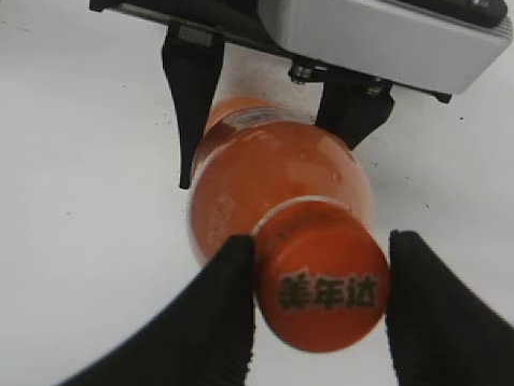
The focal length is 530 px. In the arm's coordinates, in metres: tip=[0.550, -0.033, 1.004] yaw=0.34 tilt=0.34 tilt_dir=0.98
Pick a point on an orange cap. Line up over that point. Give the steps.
Orange cap: pixel (322, 269)
Where the gripper would land: (323, 276)
Error right in the image: about -0.004 m
Error up in the image: about 0.007 m
Image right, in the arm's axes = (cos(yaw), sin(yaw)) = (cos(0.34), sin(0.34)) = (0.943, 0.333)
Image up, in the arm's axes = (-sin(yaw), cos(yaw)) = (-0.333, 0.943)
Move = error right * image right + error up * image up = -0.004 * (0.943, 0.333) + 0.007 * (-0.333, 0.943) = (-0.006, 0.005) m
Goal = tip + move = (0.550, -0.033) + (-0.006, 0.005) = (0.544, -0.028) m
Length of the move = sqrt((-0.006)^2 + 0.005^2) = 0.008 m
Already lined up (within 0.02 m)? 0.008 < 0.02, so yes
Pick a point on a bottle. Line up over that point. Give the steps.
Bottle: pixel (275, 179)
Where the gripper would land: (323, 276)
Error right in the image: about -0.006 m
Error up in the image: about 0.017 m
Image right, in the arm's axes = (cos(yaw), sin(yaw)) = (cos(0.34), sin(0.34)) = (0.943, 0.333)
Image up, in the arm's axes = (-sin(yaw), cos(yaw)) = (-0.333, 0.943)
Move = error right * image right + error up * image up = -0.006 * (0.943, 0.333) + 0.017 * (-0.333, 0.943) = (-0.011, 0.014) m
Goal = tip + move = (0.550, -0.033) + (-0.011, 0.014) = (0.539, -0.019) m
Length of the move = sqrt((-0.011)^2 + 0.014^2) = 0.018 m
Already lined up (within 0.02 m)? 0.018 < 0.02, so yes
